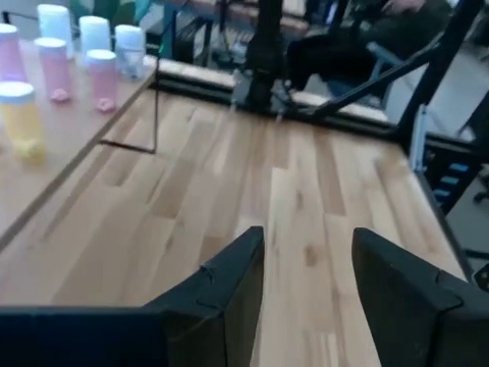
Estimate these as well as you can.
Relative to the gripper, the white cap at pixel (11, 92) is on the left.
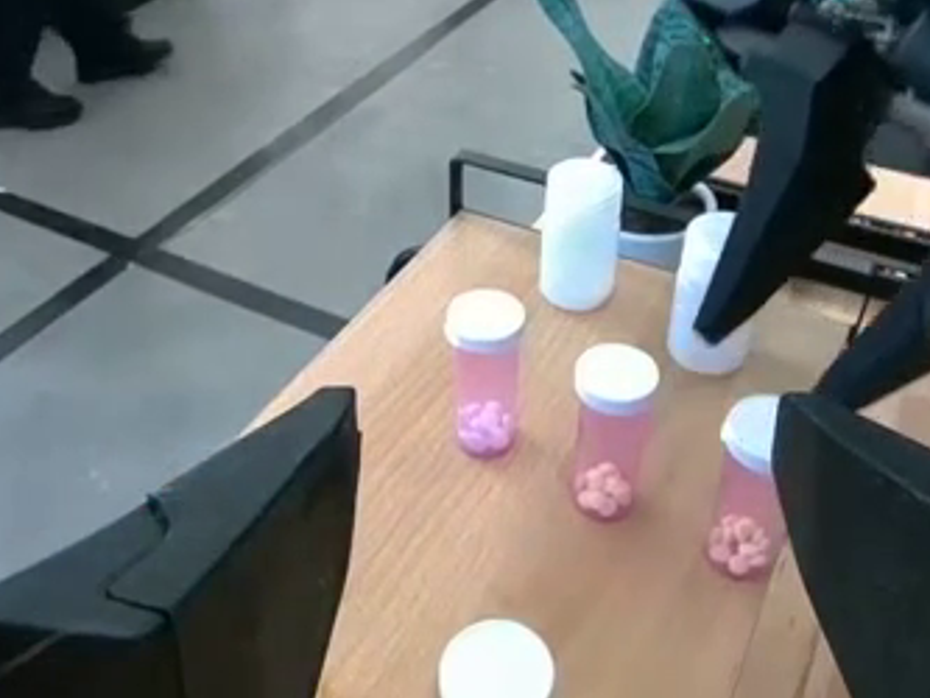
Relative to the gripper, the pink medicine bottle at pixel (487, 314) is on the left.
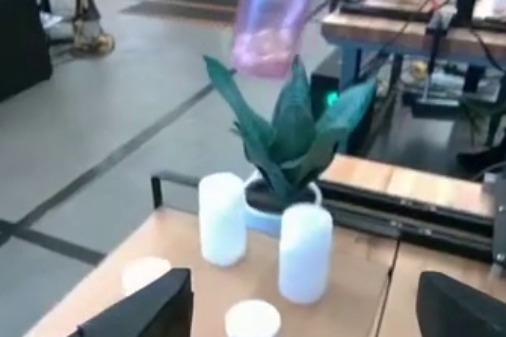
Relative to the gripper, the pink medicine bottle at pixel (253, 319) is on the left.
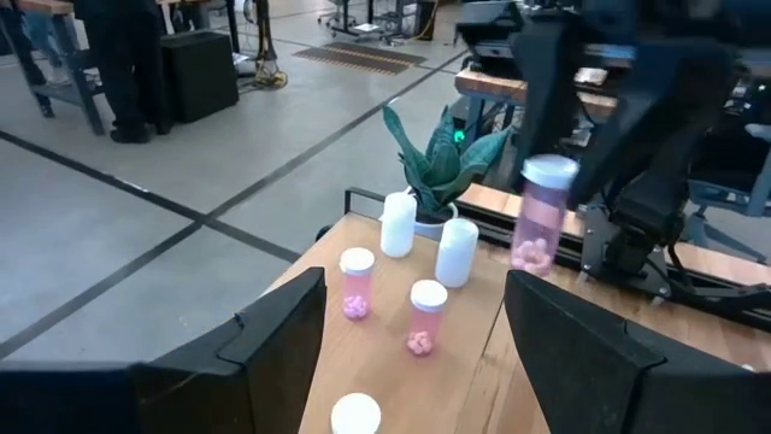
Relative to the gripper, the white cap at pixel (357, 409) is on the left.
